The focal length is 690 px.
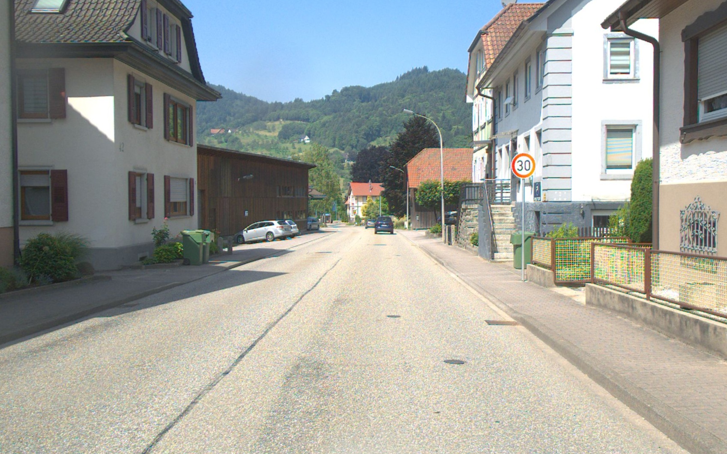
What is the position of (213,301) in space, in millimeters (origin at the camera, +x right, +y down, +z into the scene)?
(-2827, 1338, 13116)

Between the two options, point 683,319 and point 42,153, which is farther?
point 42,153

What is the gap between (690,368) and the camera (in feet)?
21.6

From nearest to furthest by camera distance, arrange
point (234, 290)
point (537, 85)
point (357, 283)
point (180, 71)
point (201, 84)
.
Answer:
1. point (234, 290)
2. point (357, 283)
3. point (537, 85)
4. point (180, 71)
5. point (201, 84)

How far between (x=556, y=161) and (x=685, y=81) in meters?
9.57

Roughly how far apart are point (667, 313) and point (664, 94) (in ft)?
15.2

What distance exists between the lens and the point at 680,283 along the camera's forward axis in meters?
8.24

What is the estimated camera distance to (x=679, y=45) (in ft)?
35.7

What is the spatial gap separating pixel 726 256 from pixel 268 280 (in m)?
12.2

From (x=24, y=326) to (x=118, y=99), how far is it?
1291 cm

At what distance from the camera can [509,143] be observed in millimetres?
27035

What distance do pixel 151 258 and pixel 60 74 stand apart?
5.98m

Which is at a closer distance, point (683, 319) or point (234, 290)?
point (683, 319)

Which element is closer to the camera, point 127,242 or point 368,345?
point 368,345

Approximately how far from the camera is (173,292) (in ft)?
50.0

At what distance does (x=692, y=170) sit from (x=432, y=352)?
5345 mm

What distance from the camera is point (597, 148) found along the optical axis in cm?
2015

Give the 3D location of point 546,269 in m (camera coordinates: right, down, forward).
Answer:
(3.97, 0.89, 14.90)

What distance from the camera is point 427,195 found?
159 ft

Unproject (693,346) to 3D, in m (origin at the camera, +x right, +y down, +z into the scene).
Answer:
(3.63, 1.26, 7.52)

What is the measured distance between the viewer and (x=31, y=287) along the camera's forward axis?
47.2 feet

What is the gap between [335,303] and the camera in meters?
12.5

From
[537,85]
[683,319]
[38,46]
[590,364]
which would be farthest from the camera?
[537,85]
